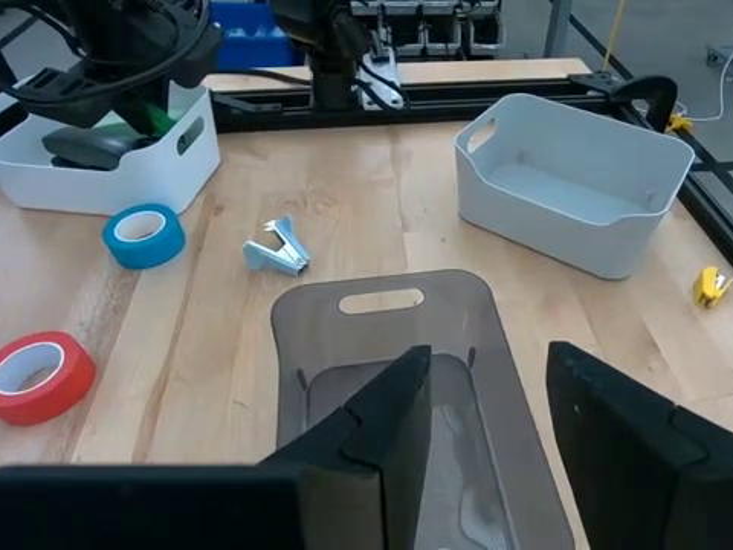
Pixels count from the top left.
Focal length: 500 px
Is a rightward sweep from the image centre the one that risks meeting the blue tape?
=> no
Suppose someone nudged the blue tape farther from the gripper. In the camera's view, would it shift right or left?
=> left
